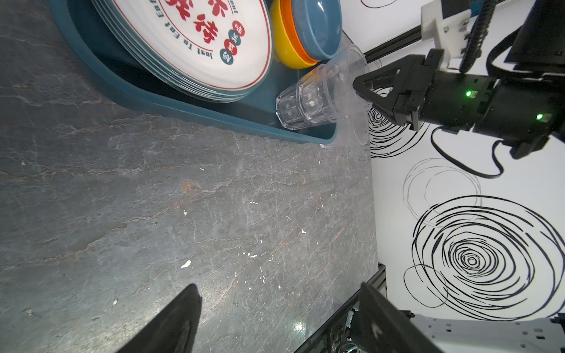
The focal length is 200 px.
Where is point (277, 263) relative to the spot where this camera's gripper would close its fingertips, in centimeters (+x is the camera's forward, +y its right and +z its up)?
(23.6, -0.3, -7.9)

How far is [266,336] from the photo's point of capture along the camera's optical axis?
0.988 ft

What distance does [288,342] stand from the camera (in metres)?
0.335

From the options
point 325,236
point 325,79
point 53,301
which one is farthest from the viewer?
point 325,236

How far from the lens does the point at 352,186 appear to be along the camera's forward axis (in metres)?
0.568

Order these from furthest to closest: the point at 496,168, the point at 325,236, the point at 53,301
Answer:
the point at 496,168 → the point at 325,236 → the point at 53,301

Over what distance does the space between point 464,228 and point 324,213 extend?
1.518ft

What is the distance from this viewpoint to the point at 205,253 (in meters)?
0.242

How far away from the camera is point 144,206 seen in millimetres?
199

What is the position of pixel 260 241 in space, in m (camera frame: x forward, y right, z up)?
(0.306, -0.030, -0.089)

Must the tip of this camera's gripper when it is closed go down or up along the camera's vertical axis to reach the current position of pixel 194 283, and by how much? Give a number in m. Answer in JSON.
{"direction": "down", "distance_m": 0.062}

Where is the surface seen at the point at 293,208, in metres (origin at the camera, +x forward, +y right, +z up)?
(0.371, 0.025, -0.050)

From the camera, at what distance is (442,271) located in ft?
1.995

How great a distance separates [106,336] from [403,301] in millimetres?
808

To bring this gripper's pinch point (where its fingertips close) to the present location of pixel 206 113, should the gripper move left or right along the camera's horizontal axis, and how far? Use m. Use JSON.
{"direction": "left", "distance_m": 0.065}

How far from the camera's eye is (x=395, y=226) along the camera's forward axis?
68.8cm

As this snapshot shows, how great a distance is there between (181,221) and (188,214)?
0.40 inches

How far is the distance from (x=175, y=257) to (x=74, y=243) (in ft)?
0.273

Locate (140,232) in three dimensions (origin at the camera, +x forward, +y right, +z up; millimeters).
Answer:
(196, -139, -49)

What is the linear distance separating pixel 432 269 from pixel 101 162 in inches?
32.70

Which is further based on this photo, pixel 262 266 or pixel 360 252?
pixel 360 252

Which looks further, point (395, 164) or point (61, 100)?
point (395, 164)

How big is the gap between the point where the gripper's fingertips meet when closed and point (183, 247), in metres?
0.171

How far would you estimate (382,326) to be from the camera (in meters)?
0.072

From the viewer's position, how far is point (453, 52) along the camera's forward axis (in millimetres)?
243

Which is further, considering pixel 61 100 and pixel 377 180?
pixel 377 180

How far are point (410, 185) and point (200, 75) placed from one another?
0.705 m
